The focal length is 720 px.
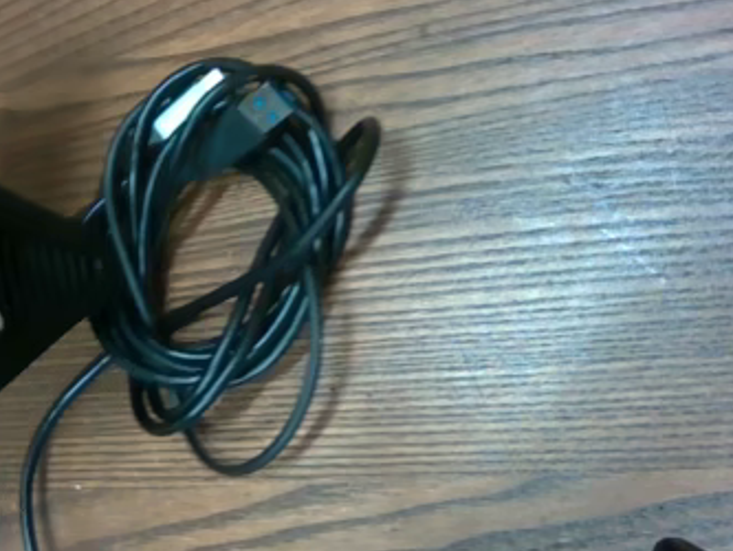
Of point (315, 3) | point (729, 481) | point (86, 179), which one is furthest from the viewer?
point (86, 179)

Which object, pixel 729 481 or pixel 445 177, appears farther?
pixel 445 177

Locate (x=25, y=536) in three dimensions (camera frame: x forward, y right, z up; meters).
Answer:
(0.259, -0.131, -0.100)

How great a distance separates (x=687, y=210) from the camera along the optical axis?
0.208 m

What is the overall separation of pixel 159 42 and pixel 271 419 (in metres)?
0.146

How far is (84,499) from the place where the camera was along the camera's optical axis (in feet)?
0.840

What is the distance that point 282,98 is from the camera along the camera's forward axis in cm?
23.1

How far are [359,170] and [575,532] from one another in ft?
0.409

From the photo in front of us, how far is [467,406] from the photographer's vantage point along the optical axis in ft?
0.720

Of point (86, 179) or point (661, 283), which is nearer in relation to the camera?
point (661, 283)

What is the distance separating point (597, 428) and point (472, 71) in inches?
4.50

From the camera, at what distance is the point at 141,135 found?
23.9 centimetres

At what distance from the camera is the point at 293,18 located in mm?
250

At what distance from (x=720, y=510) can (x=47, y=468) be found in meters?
0.228

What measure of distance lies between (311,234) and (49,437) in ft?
0.443

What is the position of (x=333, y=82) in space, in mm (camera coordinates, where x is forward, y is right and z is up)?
(243, -12, 64)

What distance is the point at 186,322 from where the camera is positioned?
24.6cm

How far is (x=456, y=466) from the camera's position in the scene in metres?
0.219

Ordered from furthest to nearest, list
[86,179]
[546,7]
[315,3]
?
[86,179] → [315,3] → [546,7]

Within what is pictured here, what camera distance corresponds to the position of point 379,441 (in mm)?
226

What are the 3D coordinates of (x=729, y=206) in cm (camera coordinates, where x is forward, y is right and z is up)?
(20.5, 9.9, 1.9)

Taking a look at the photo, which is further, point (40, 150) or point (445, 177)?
point (40, 150)

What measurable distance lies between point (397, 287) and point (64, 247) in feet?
0.340
